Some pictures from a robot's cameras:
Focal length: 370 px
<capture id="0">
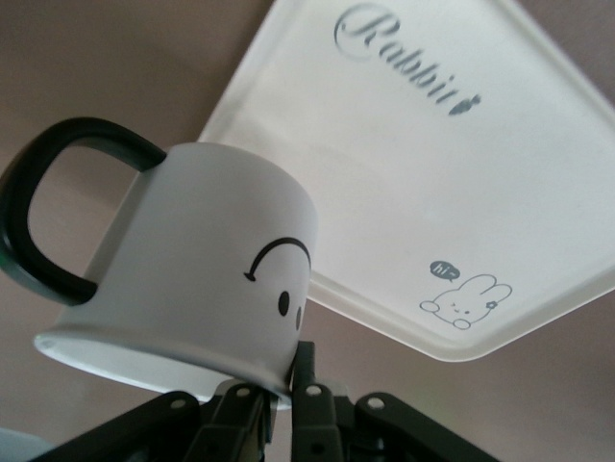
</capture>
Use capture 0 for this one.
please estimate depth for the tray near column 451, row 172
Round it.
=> ~23 cm
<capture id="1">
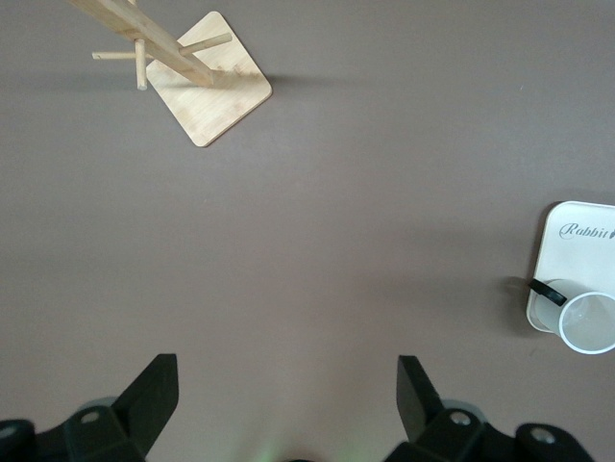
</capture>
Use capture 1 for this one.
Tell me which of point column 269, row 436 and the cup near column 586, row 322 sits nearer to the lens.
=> the cup near column 586, row 322
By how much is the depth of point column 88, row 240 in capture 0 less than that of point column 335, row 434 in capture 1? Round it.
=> 41 cm
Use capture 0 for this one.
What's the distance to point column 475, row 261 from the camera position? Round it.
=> ~27 cm
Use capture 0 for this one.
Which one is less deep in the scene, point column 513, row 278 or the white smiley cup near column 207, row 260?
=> the white smiley cup near column 207, row 260
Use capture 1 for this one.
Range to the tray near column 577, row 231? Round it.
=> ~60 cm
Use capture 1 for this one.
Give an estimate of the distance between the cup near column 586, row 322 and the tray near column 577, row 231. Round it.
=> ~15 cm
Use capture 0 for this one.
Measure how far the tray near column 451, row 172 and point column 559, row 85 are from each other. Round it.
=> ~7 cm
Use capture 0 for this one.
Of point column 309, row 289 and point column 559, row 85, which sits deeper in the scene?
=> point column 309, row 289
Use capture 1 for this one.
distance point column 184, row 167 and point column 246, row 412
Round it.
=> ~46 cm
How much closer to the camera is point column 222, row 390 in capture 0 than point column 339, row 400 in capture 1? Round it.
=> 55 cm
